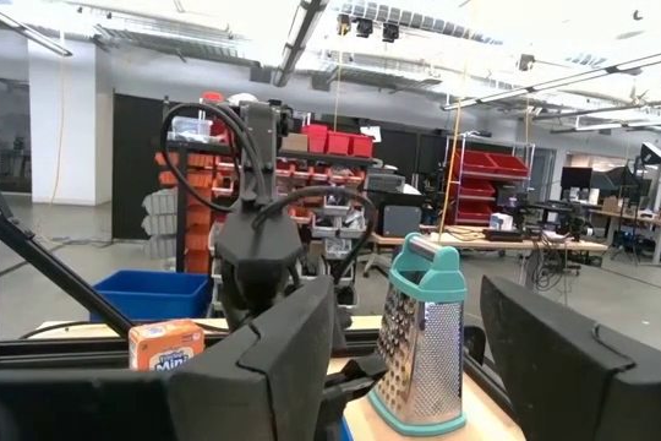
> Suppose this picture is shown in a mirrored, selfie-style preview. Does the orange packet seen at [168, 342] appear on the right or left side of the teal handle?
right
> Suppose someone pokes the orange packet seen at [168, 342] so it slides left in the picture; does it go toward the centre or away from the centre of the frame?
away from the centre
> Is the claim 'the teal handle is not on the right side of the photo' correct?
no
